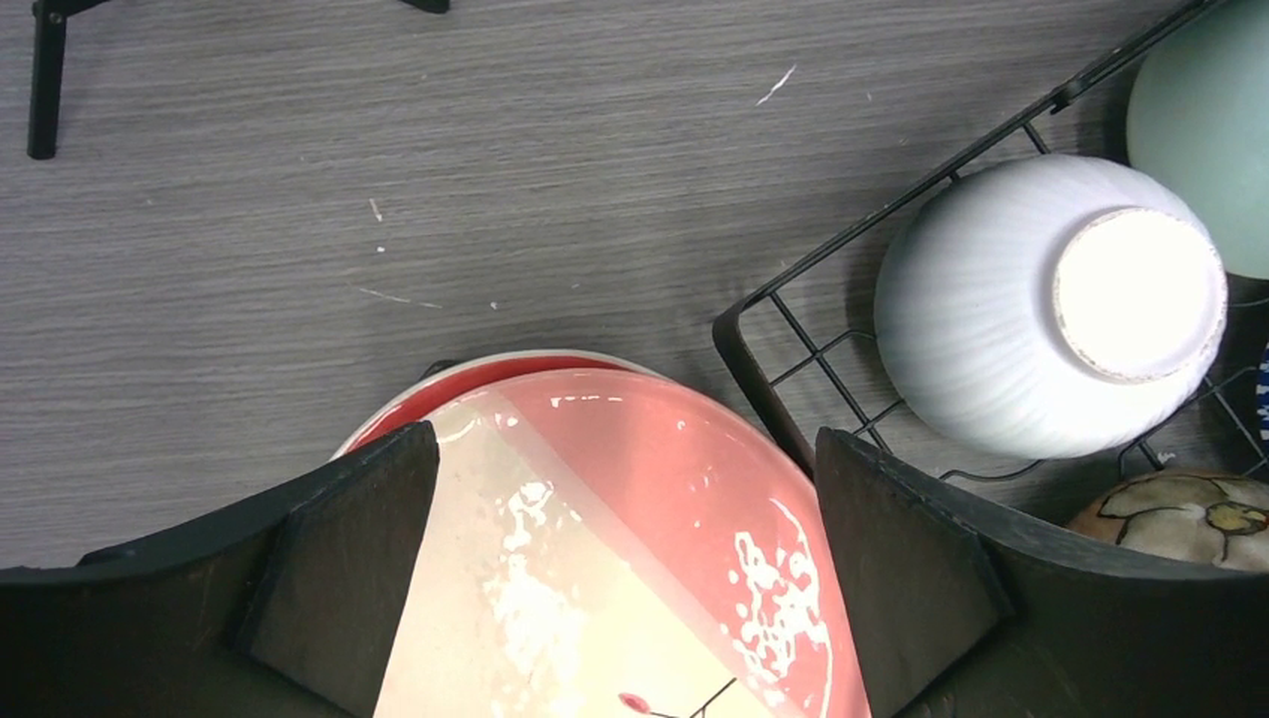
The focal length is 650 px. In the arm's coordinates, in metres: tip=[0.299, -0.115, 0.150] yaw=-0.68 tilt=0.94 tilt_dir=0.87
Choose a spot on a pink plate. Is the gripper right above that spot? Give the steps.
Pink plate: at (627, 594)
Where the gripper would land: (619, 427)
Error right in the picture ≈ 0.003 m
Error up in the picture ≈ -0.061 m
Picture right, in the arm's axes = (cos(yaw), sin(yaw)) = (cos(-0.68), sin(-0.68)) = (0.778, -0.629)
Picture up, in the arm's axes = (-sin(yaw), cos(yaw)) = (0.629, 0.778)
Move = error right * picture right + error up * picture up = 0.003 * (0.778, -0.629) + (-0.061) * (0.629, 0.778) = (-0.036, -0.049) m
Target = tip + move = (0.299, -0.115) + (-0.036, -0.049) = (0.263, -0.164) m
Distance to move = sqrt((-0.036)^2 + (-0.049)^2) = 0.061 m
Lined up (within 0.02 m)? 0.061 >= 0.02, so no
